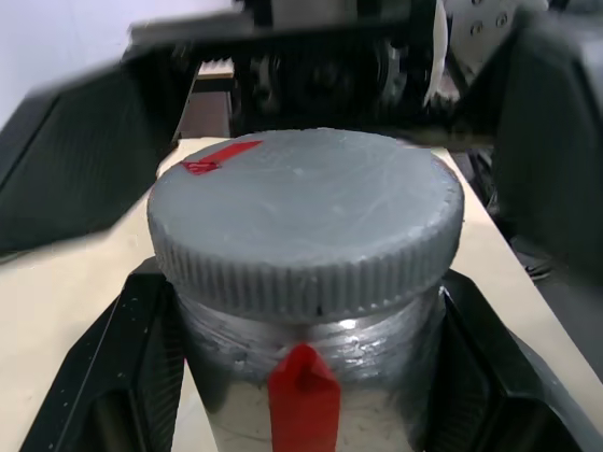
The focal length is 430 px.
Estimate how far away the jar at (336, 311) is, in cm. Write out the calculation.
Physical size ≈ 4.1 cm
Opposite edges: (181, 311), (442, 311)
Size in the image = 442 - 181 = 261 px
Depth = focal length * physical size / size in the image = 430 * 4.1 / 261 = 6.8 cm
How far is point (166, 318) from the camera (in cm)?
7.2
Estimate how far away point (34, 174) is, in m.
0.066
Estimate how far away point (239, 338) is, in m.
0.062
